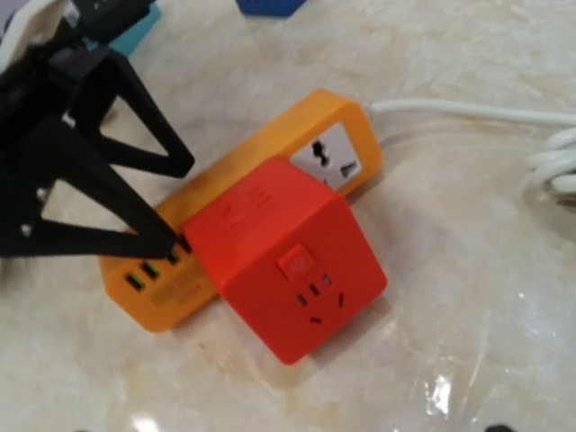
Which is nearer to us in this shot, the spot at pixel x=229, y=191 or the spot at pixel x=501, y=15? The spot at pixel x=229, y=191
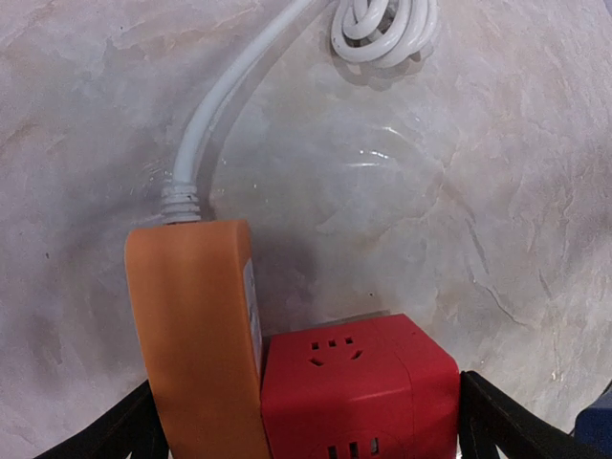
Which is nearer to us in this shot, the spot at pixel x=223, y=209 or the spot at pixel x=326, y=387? The spot at pixel x=326, y=387
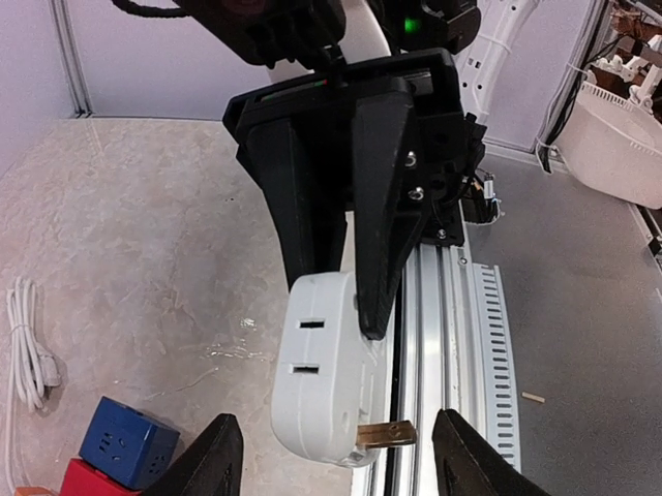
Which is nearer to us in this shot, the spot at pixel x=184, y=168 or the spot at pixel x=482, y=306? The spot at pixel x=482, y=306
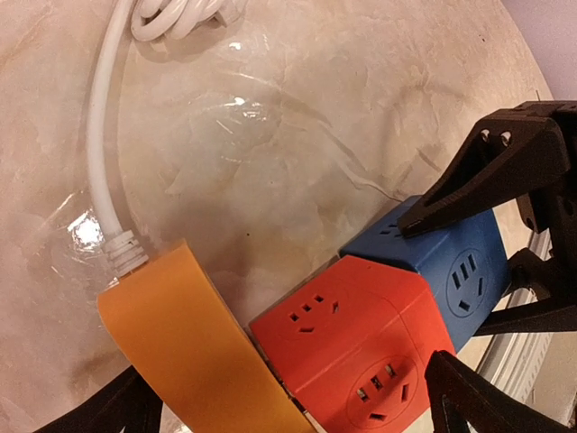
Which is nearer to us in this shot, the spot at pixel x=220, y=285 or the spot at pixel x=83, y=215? The spot at pixel x=83, y=215
